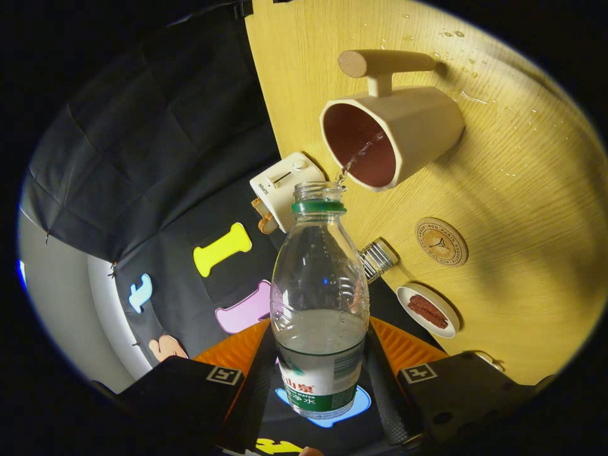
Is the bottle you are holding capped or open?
The bottle is open, with no cap on it.
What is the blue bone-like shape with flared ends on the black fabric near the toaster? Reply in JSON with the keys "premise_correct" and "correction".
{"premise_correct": false, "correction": "The bone-like shape with flared ends near the toaster is yellow, not blue."}
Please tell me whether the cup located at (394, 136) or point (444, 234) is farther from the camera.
Point (444, 234).
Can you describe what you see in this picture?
A gripper holds a clear plastic bottle near a beige mug on a wooden surface, with a small white toaster, a dish and colourful flat shapes on black fabric nearby.
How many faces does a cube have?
A cube has six faces.
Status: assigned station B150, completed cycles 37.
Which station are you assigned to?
Station B150.
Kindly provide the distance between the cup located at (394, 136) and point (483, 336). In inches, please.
About 16.9 inches.
